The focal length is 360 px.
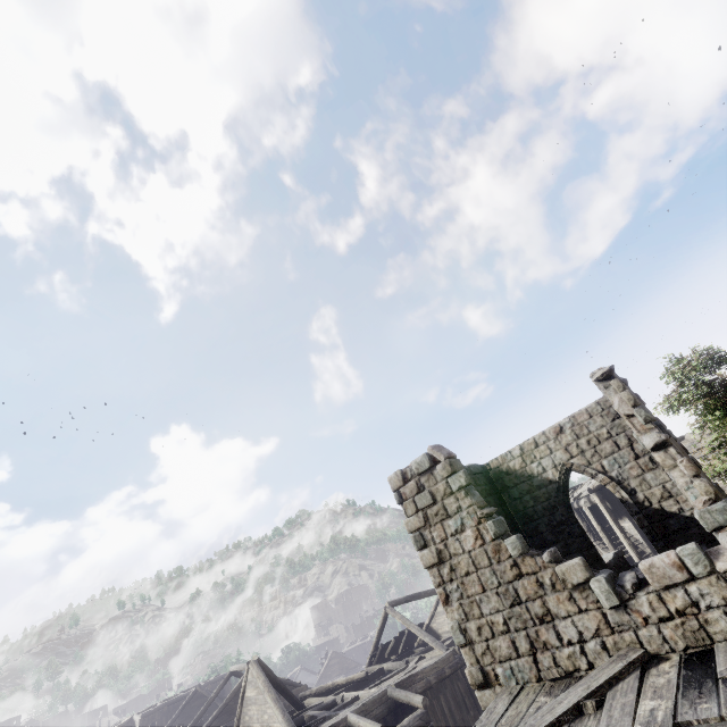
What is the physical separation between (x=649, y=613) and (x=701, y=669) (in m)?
0.99

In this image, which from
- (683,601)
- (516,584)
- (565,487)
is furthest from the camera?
(565,487)

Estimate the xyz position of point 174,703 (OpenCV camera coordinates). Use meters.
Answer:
(-19.71, 35.45, 37.88)

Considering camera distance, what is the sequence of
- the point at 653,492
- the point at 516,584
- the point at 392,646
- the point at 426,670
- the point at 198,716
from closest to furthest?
the point at 516,584
the point at 653,492
the point at 426,670
the point at 392,646
the point at 198,716

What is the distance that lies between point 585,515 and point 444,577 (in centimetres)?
2186

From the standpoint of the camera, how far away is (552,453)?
1268 cm

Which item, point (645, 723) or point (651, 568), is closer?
point (645, 723)

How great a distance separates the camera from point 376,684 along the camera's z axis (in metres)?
19.2

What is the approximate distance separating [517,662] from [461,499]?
3.25 m

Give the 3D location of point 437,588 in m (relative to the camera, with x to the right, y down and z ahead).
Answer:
(1.81, 5.49, 8.85)

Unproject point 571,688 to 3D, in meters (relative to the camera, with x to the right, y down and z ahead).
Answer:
(3.43, 5.35, 5.98)

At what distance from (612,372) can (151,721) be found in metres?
52.2

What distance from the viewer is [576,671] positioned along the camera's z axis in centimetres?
680

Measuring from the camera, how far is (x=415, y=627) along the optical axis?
875 inches

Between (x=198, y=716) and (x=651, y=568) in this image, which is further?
(x=198, y=716)

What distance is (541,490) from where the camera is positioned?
41.8 feet

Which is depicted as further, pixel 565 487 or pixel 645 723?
pixel 565 487

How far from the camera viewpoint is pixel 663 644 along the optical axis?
6082 mm

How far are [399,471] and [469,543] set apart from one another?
248cm

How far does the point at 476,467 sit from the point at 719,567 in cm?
790

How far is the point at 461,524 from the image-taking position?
28.6ft

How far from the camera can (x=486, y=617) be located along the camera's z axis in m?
8.00

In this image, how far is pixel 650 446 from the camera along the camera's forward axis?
7.74 meters
